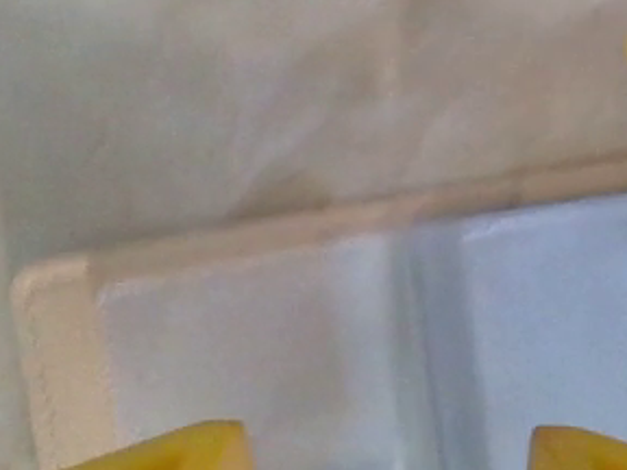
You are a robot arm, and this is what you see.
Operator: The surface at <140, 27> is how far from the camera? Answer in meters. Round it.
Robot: Roughly 0.17m from the viewpoint.
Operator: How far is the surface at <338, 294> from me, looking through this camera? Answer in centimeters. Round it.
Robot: It's 18cm away.
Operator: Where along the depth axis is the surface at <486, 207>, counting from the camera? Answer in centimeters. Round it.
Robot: 18cm from the camera.
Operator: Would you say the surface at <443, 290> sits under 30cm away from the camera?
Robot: yes
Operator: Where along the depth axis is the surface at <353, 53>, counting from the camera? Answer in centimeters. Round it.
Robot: Close to 17cm.
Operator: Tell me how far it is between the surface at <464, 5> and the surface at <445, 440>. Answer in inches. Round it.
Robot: roughly 4in
